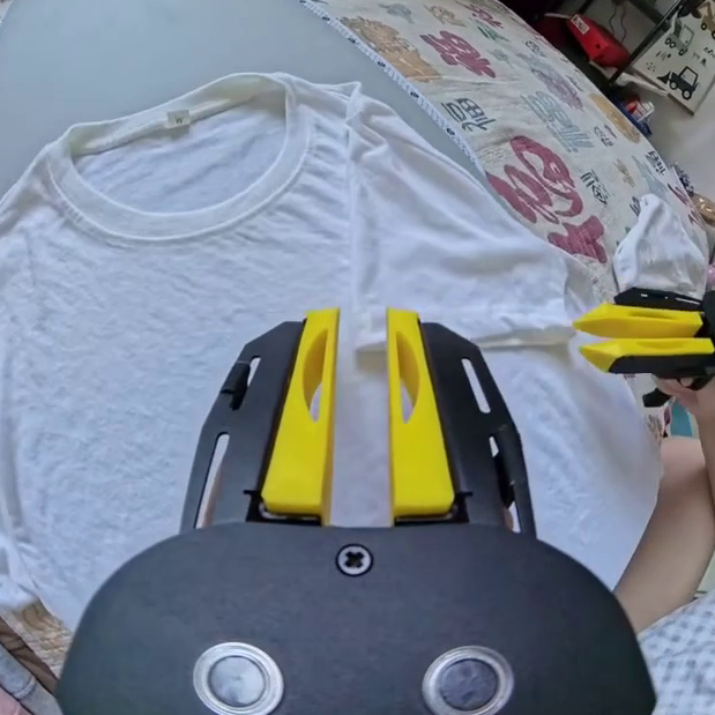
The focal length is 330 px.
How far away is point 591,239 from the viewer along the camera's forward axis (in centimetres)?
35.6

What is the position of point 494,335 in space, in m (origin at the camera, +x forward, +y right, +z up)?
(0.240, 0.107, 0.015)

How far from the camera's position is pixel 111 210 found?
0.171m

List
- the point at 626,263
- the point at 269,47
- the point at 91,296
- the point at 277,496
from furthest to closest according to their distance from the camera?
the point at 626,263, the point at 269,47, the point at 91,296, the point at 277,496

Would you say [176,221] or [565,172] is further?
[565,172]

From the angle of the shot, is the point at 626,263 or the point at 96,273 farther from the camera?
the point at 626,263

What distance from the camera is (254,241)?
0.657ft

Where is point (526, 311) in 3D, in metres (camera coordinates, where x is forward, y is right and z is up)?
(0.254, 0.145, 0.036)

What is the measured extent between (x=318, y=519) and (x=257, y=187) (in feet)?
0.724

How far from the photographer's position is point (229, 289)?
0.625ft

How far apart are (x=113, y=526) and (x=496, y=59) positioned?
81.7 centimetres

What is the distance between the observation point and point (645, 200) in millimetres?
424

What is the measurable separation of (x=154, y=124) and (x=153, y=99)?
47 millimetres

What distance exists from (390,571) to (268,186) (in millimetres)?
238

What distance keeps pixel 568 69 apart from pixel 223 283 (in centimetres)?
109.0

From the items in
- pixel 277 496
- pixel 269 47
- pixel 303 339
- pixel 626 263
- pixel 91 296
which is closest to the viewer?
pixel 277 496

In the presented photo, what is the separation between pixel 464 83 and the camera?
1.158 ft

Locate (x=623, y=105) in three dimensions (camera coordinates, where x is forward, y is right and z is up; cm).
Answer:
(97.5, 138.8, 122.0)

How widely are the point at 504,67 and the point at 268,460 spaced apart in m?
0.717

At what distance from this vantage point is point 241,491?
0.067m

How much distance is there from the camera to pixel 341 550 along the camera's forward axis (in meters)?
0.053

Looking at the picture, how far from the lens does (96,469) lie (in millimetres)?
148

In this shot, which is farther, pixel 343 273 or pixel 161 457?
pixel 343 273
